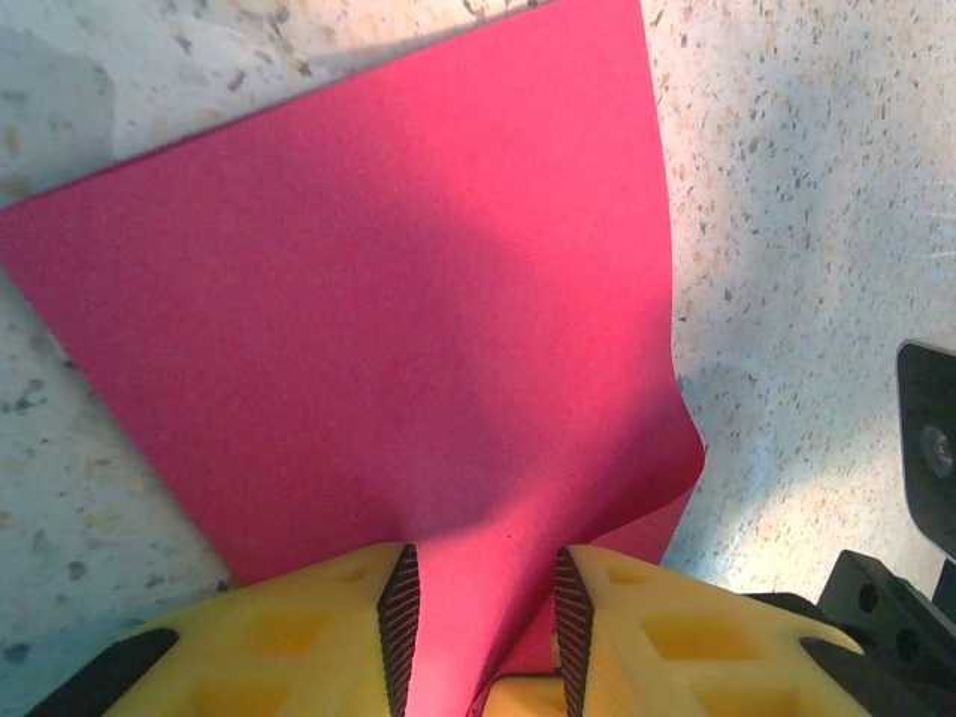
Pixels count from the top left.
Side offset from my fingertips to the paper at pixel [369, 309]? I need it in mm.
Maybe 16 mm left.

